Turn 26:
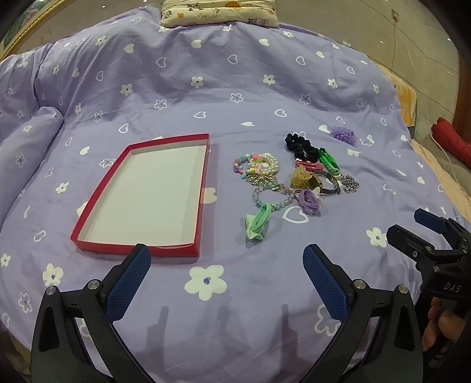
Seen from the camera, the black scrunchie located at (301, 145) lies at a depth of 15 inches.
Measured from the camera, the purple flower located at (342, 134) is 16 inches away.
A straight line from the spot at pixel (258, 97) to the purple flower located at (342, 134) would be 12 inches long.
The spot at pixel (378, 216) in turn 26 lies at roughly 9 inches from the camera.
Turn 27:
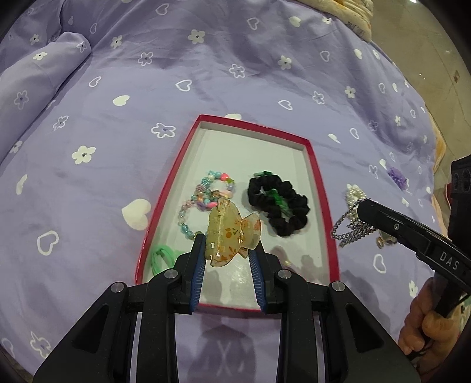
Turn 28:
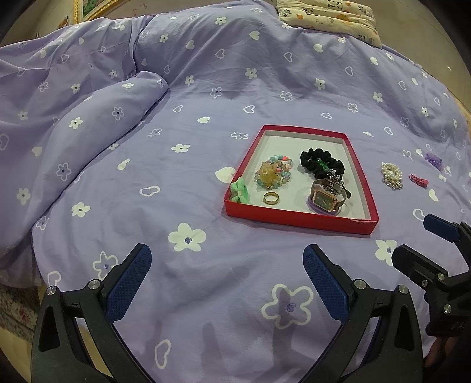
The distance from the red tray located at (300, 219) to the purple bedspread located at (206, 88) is 22 inches.
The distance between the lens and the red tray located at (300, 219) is 8 inches.
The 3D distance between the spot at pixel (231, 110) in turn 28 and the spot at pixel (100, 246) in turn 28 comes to 19 inches.
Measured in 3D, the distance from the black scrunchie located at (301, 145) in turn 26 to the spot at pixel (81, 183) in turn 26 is 20 inches.
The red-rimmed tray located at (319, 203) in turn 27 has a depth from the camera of 10 inches.
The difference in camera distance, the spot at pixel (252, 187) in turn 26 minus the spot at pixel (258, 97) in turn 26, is -9 inches.
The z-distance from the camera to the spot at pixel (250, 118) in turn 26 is 19 inches.
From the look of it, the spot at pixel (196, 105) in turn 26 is 20 inches from the camera.
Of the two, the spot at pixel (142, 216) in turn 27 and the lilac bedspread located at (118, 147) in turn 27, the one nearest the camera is the spot at pixel (142, 216) in turn 27.
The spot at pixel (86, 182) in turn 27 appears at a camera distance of 8 inches.
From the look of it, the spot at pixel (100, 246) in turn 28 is 8 inches from the camera.
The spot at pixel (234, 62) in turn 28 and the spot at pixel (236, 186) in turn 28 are 20 inches apart.
